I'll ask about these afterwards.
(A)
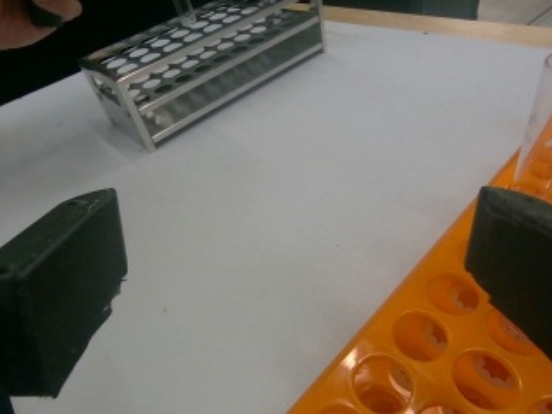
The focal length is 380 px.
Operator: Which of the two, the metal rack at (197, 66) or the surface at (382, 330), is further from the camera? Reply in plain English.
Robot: Between the metal rack at (197, 66) and the surface at (382, 330), the one lying at greater depth is the metal rack at (197, 66).
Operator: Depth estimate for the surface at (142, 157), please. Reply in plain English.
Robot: The surface at (142, 157) is at a depth of 34.9cm.
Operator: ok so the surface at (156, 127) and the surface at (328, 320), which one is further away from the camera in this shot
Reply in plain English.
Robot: Of the surface at (156, 127) and the surface at (328, 320), the one farther from the camera is the surface at (156, 127).
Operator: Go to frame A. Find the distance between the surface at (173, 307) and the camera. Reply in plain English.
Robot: The camera is separated from the surface at (173, 307) by 22.0cm.
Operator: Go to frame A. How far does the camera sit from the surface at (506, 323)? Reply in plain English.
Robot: Measured from the camera, the surface at (506, 323) is 13.2cm away.
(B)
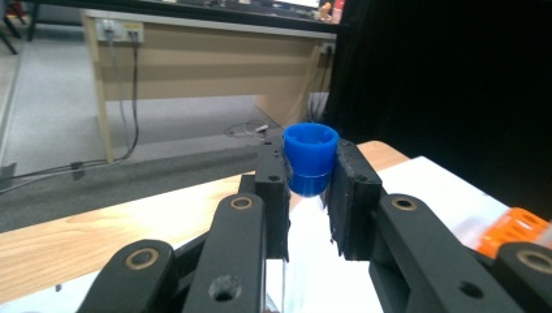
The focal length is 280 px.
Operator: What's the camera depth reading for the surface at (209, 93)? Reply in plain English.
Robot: In camera coordinates, the surface at (209, 93) has a depth of 153.7cm.
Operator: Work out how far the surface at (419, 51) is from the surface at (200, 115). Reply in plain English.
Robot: The distance of the surface at (419, 51) from the surface at (200, 115) is about 145.6cm.
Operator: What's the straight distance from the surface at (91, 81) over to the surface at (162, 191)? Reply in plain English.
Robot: The straight-line distance between the surface at (91, 81) and the surface at (162, 191) is 153.9cm.
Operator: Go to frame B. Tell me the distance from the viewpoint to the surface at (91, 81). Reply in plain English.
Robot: The photo places the surface at (91, 81) at a depth of 225.2cm.
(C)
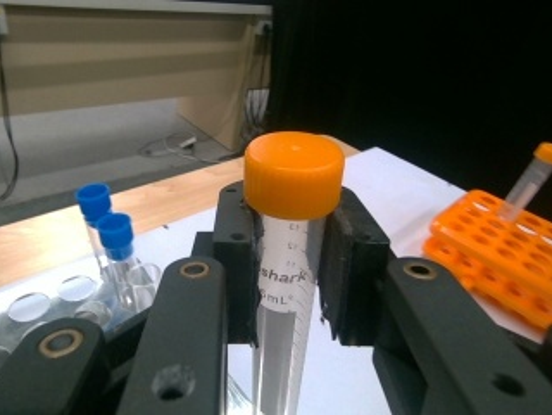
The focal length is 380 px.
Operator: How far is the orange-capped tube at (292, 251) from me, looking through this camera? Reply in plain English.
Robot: The depth of the orange-capped tube at (292, 251) is 9.4cm.
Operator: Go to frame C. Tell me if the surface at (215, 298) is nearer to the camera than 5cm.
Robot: Nope.
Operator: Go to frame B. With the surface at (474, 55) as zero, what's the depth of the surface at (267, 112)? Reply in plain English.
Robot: Depth-wise, the surface at (267, 112) exceeds the surface at (474, 55) by 122.6cm.
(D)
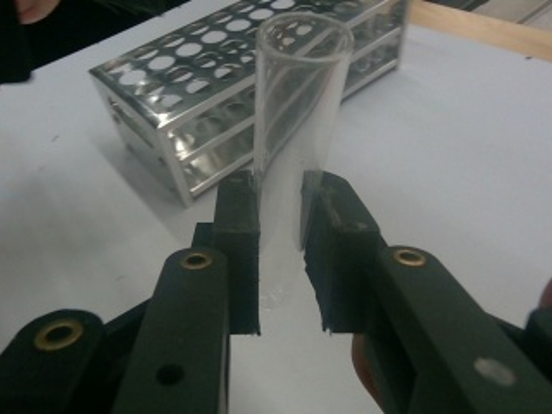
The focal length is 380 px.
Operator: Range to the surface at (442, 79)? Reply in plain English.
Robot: The range from the camera to the surface at (442, 79) is 34.1cm.
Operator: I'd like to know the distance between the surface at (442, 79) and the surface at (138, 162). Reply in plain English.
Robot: Measured in 3D, the distance from the surface at (442, 79) to the surface at (138, 162) is 27.4cm.
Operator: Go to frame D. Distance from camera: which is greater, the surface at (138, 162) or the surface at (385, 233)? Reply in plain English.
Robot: Given the surface at (138, 162) and the surface at (385, 233), the farther one from the lens is the surface at (138, 162).
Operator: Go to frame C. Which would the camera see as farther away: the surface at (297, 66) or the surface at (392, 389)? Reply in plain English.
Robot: Of the surface at (297, 66) and the surface at (392, 389), the camera is farther from the surface at (297, 66).
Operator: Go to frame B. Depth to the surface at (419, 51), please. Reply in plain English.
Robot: The surface at (419, 51) has a depth from the camera of 114.9cm.
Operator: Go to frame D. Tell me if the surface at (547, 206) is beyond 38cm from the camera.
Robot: Nope.
